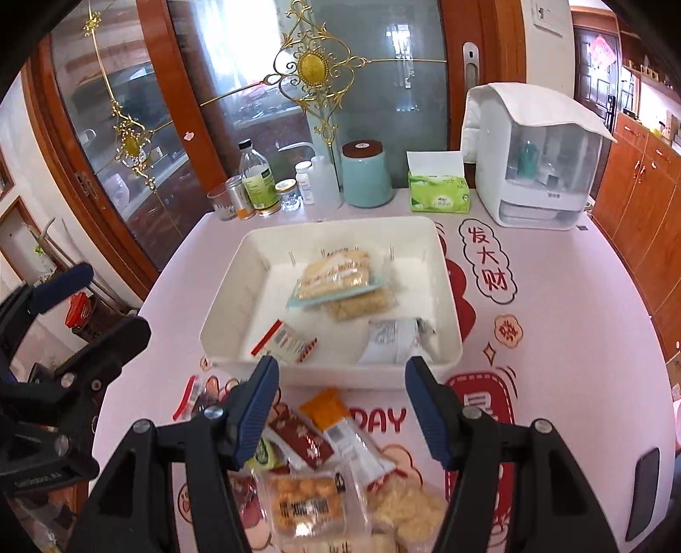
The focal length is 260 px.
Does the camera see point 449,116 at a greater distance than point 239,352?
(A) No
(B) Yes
B
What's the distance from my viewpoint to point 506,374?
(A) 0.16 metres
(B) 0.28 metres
B
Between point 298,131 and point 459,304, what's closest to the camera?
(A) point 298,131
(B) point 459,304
B
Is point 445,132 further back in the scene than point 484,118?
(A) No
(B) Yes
B
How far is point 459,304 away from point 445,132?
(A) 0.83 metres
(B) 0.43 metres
B
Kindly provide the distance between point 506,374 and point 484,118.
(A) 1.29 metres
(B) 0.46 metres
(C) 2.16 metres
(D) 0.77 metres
B
